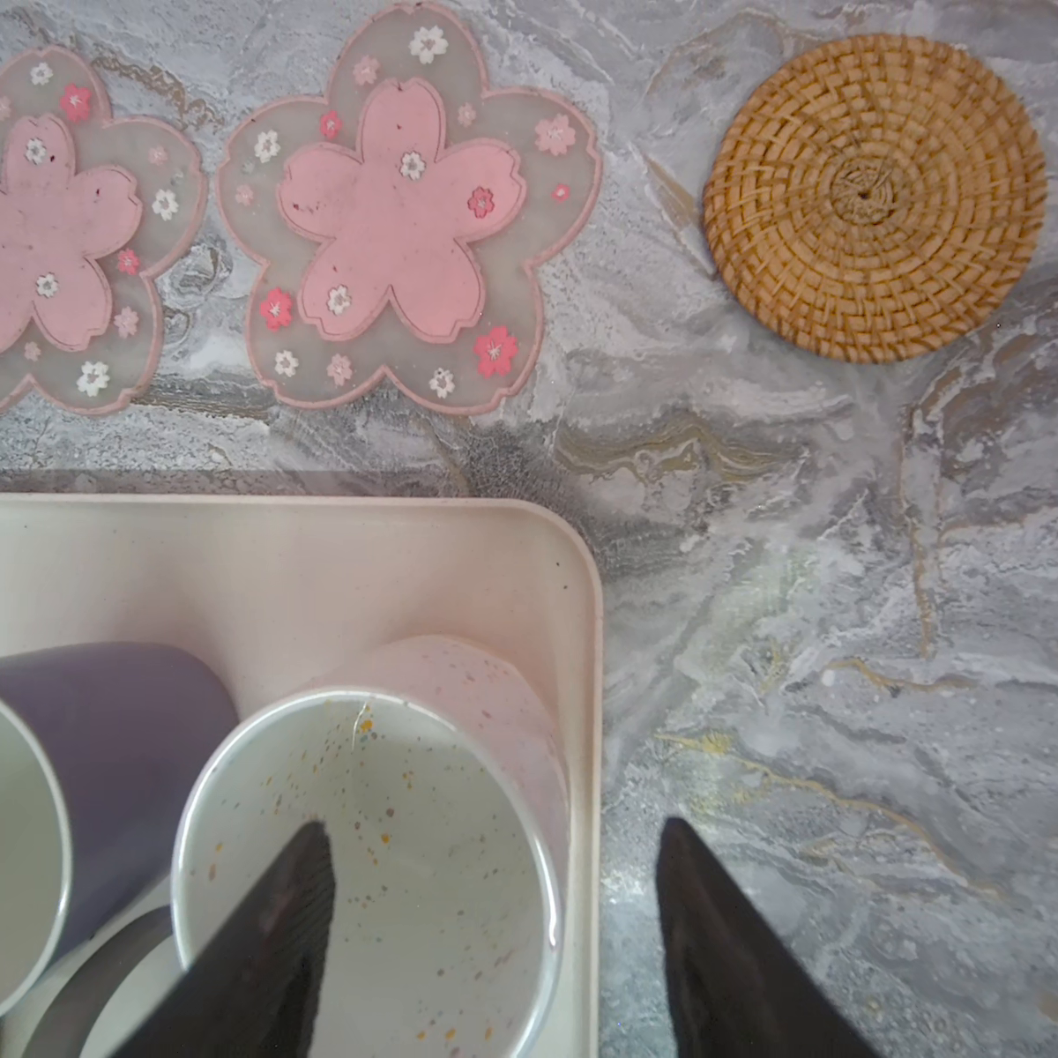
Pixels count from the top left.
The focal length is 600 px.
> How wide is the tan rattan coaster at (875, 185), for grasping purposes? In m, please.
About 0.107 m
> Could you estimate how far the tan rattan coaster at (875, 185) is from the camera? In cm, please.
About 20.6 cm
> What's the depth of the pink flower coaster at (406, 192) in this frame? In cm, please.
About 23.3 cm
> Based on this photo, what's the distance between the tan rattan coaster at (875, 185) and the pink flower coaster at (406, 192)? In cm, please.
About 16.9 cm
